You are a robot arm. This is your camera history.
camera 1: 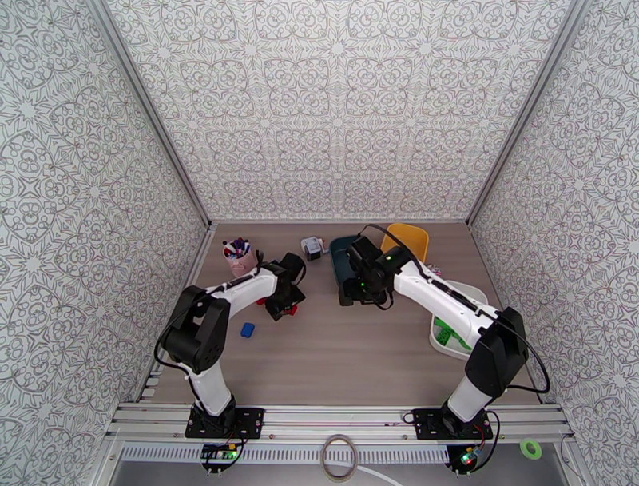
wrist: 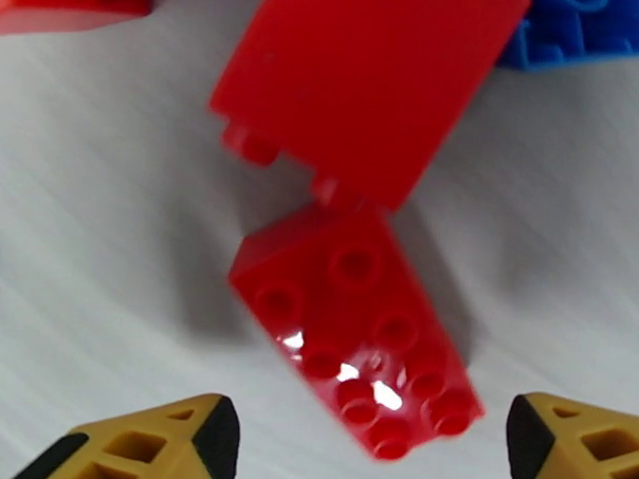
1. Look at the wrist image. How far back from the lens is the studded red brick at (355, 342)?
8.4 centimetres
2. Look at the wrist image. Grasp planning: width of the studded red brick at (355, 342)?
2.9 centimetres
